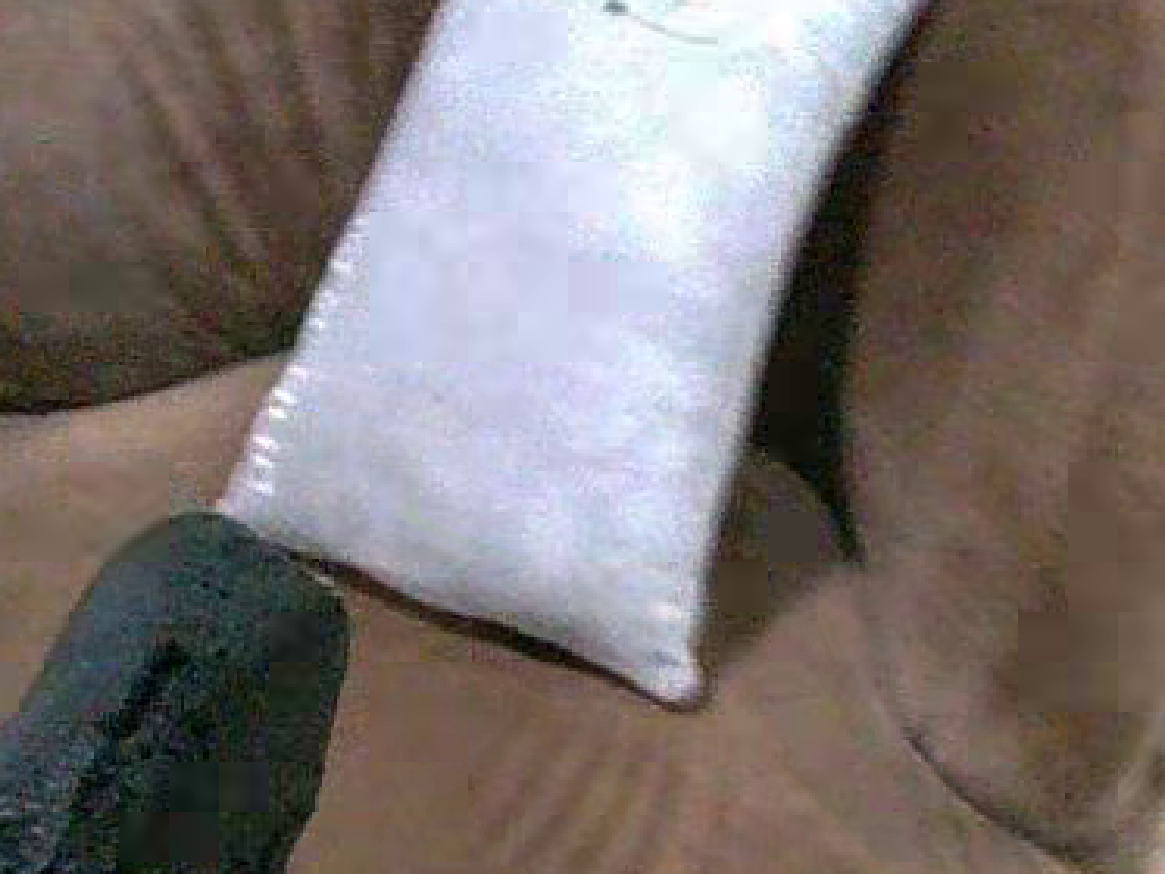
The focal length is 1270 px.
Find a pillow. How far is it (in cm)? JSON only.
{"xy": [504, 419], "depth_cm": 59.5}
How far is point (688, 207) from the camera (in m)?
0.60
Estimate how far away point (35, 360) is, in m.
0.83
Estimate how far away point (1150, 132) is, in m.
0.53
